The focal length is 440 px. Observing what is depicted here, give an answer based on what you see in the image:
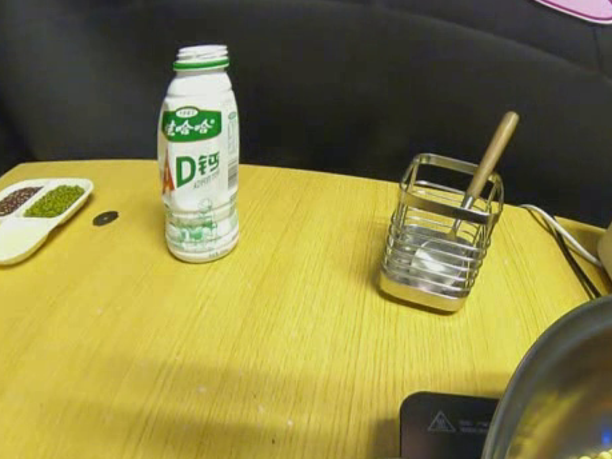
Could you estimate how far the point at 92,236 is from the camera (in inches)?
15.96

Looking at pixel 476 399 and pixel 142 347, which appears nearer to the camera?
pixel 476 399

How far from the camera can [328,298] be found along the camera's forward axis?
32.8 centimetres

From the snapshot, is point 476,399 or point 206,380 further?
point 206,380

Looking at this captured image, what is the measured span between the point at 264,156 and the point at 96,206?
9.81 inches

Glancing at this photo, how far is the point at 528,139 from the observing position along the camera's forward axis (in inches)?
22.04

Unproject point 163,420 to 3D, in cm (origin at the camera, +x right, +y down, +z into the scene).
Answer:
(-9.2, 12.0, 22.2)

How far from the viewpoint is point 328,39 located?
0.522m

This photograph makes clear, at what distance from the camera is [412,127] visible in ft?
1.877

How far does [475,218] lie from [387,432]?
0.562ft

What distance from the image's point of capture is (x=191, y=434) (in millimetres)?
215

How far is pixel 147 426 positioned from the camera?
0.218 meters

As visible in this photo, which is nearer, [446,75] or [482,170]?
[482,170]

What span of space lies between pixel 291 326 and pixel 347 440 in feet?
0.354

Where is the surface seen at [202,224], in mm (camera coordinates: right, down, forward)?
(-86, -8, 347)

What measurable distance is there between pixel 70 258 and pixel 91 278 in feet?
0.168

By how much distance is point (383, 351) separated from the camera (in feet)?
0.907

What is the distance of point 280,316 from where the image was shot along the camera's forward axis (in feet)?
1.008

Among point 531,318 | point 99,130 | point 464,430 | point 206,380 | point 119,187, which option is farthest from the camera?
point 99,130

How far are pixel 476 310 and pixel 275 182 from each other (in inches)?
11.86

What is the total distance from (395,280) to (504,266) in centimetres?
13.8

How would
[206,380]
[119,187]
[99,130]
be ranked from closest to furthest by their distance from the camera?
[206,380] → [119,187] → [99,130]

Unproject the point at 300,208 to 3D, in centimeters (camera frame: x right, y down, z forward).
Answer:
(-0.6, -2.6, 46.2)
